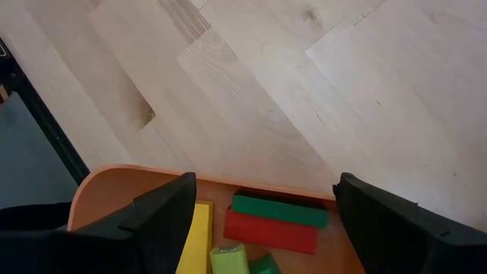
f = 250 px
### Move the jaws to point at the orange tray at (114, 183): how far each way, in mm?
Slide 105 millimeters left and 36 millimeters down.

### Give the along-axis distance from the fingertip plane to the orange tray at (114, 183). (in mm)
59 millimeters more.

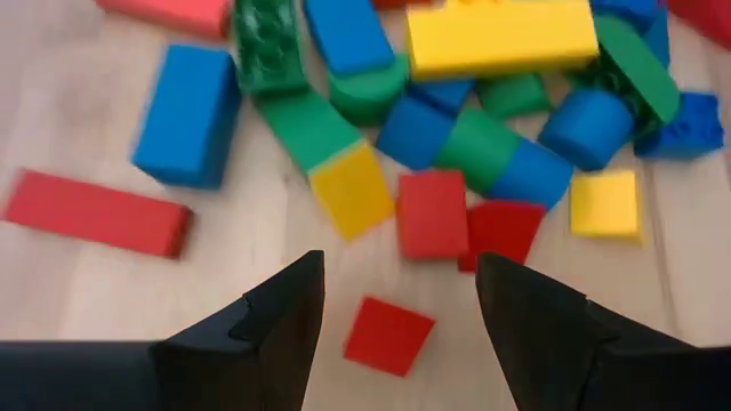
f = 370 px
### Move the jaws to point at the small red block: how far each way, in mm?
Slide 1 millimeter left and 52 millimeters down.

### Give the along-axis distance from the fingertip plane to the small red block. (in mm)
38 millimeters more.

